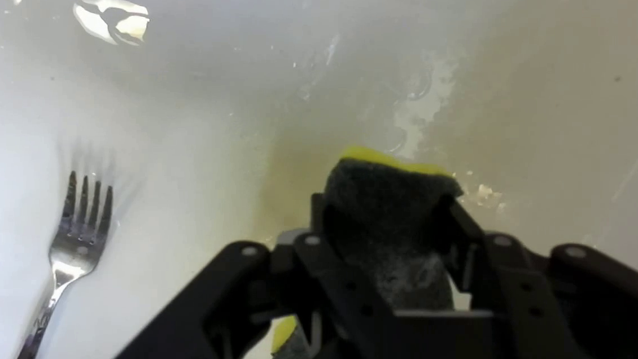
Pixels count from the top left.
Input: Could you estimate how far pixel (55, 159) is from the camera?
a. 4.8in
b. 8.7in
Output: b. 8.7in
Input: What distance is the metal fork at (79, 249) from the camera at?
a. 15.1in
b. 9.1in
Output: b. 9.1in
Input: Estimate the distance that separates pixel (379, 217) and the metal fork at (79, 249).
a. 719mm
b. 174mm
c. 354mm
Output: b. 174mm
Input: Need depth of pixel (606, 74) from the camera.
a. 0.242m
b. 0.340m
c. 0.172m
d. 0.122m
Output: a. 0.242m
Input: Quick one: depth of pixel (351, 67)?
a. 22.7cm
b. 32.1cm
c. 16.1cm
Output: a. 22.7cm
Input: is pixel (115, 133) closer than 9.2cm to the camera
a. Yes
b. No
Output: b. No
